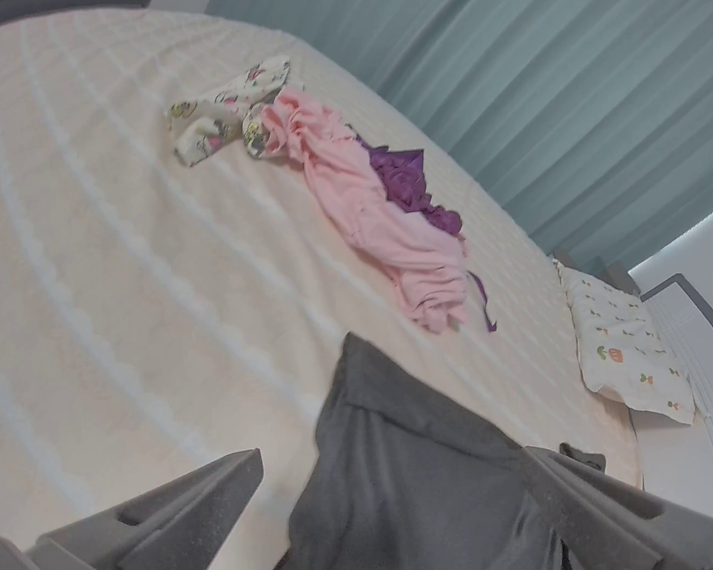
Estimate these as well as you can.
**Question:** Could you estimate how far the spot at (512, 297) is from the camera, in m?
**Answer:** 0.561 m

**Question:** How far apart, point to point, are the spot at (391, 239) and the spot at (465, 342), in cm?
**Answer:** 17.8 cm

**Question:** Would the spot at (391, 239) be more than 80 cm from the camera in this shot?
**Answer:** No

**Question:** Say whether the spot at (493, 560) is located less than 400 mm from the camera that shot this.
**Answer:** Yes

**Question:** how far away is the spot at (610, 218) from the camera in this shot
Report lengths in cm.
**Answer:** 109.6 cm

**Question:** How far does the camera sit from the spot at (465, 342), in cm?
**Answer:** 37.1 cm

